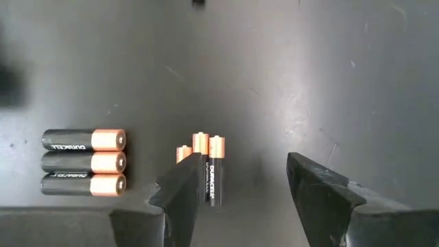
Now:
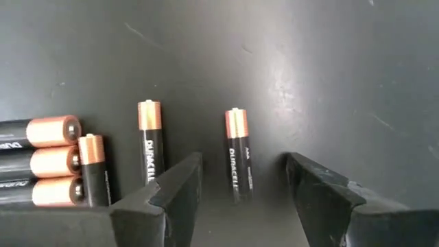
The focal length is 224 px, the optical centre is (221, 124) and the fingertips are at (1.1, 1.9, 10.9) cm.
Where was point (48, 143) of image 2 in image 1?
[104, 148]
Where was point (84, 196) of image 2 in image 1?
[124, 189]
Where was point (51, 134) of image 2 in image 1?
[108, 142]
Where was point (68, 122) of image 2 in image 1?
[119, 134]
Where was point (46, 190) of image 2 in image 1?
[99, 182]
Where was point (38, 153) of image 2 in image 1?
[96, 154]
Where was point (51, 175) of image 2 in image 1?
[104, 172]
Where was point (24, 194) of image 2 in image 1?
[83, 183]
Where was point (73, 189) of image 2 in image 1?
[118, 183]
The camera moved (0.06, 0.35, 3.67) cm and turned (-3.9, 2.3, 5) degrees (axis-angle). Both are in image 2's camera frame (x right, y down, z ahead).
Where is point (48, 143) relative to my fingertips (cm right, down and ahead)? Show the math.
In image 1: (104, 148)
Lens distortion: small
With the camera's turn undone = (104, 148) rotated by (3.9, -2.3, -5) degrees = (95, 144)
Parallax in x = 95 - 48 = 47 px
Pixels from centre = 95 - 221 = -126 px
Depth = (focal length * move right - pixels from centre * move ahead) / parallax = (224 * 0.06 - (-126) * 3.67) / 47 = (13.44 - (-462.42)) / 47 = 475.86 / 47 = 10.1 cm
Right of the camera = (x - centre x) * depth / focal length = (48 - 221) * 10.1 / 224 = -7.8 cm
Down from the camera = (y - centre y) * depth / focal length = (143 - 124) * 10.1 / 224 = 0.9 cm
From the fingertips = (right, down, depth) - fingertips = (-7.8, 0.9, 10.1) - (1.1, 1.9, 10.9) = (-8.9, -1.0, -0.8) cm
If I closed now, would that point be between the fingertips? no
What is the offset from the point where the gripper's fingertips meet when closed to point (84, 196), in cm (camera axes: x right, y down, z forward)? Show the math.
In image 1: (124, 189)
Lens distortion: small
With the camera's turn undone = (124, 189) rotated by (3.9, -2.3, -5) degrees = (120, 182)
Parallax in x = 120 - 84 = 36 px
Pixels from centre = 120 - 221 = -101 px
Depth = (focal length * move right - pixels from centre * move ahead) / parallax = (224 * 0.06 - (-101) * 3.67) / 36 = (13.44 - (-370.67)) / 36 = 384.11 / 36 = 10.7 cm
Right of the camera ≈ -6.7 cm
Down from the camera ≈ 3.5 cm
From the fingertips = (right, down, depth) - fingertips = (-6.7, 3.5, 10.7) - (1.1, 1.9, 10.9) = (-7.8, 1.6, -0.2) cm
If I closed now, would that point be between the fingertips? no
